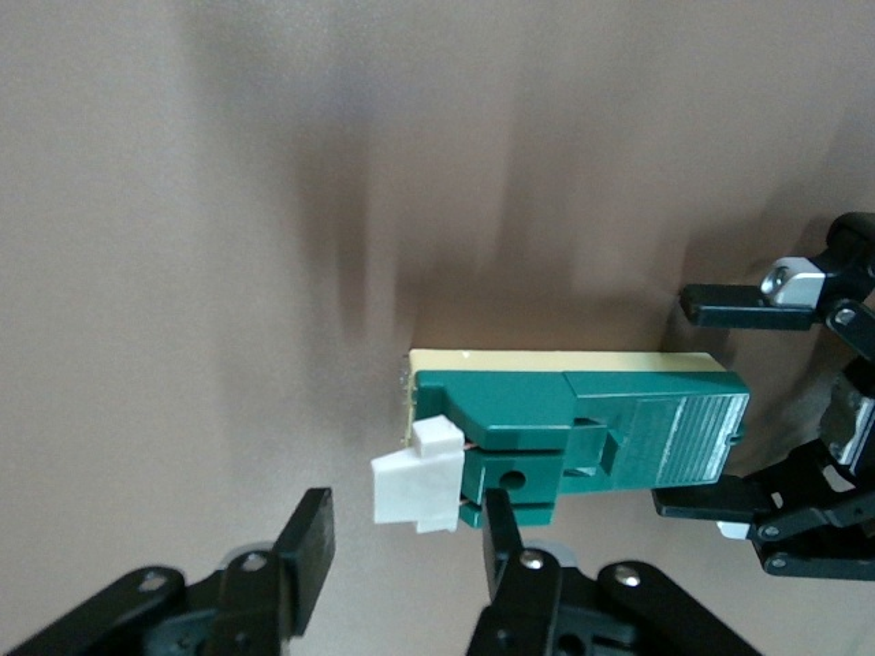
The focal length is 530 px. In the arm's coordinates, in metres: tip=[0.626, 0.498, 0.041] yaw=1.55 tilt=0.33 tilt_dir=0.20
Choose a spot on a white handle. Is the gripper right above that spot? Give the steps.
White handle: pixel (421, 472)
Where the gripper would land: (406, 522)
Offset right in the picture ≈ 0.006 m
Offset up in the picture ≈ 0.021 m
Picture right, in the arm's axes = (cos(yaw), sin(yaw)) = (cos(1.55), sin(1.55)) = (0.021, 1.000)
Picture up, in the arm's axes = (-sin(yaw), cos(yaw)) = (-1.000, 0.021)
Move = offset right × picture right + offset up × picture up = 0.006 × (0.021, 1.000) + 0.021 × (-1.000, 0.021) = (-0.021, 0.006) m
Target = tip + move = (0.626, 0.498) + (-0.021, 0.006) = (0.605, 0.504) m
Distance to move = √((-0.021)² + 0.006²) = 0.022 m
Lined up (within 0.02 m)? 0.022 ≥ 0.02, so no
